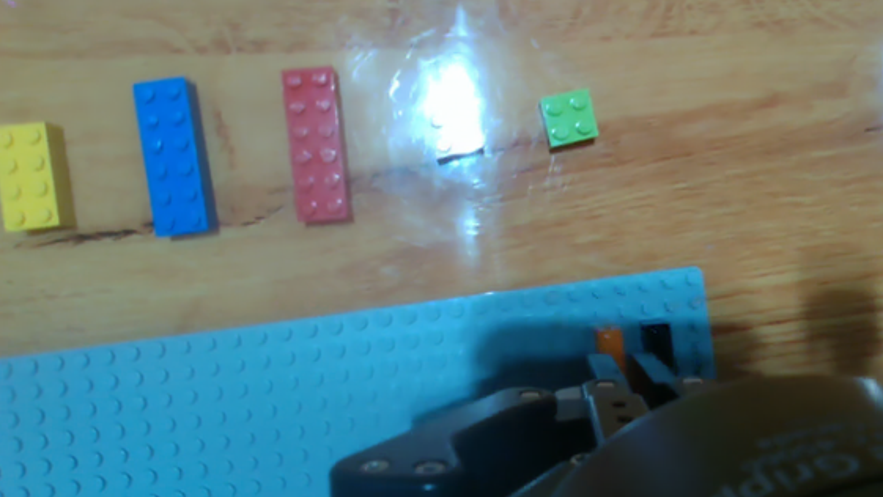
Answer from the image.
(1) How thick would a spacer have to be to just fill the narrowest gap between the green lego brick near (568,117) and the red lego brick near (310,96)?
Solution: 0.064m
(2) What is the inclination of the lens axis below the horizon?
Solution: 87 deg
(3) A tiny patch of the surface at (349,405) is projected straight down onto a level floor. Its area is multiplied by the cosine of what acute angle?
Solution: 2 deg
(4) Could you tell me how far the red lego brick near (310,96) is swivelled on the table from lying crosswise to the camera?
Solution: 84 deg
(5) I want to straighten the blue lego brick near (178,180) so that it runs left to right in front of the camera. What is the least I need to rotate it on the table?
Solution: 81 deg
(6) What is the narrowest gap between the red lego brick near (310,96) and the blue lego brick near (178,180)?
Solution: 0.024m
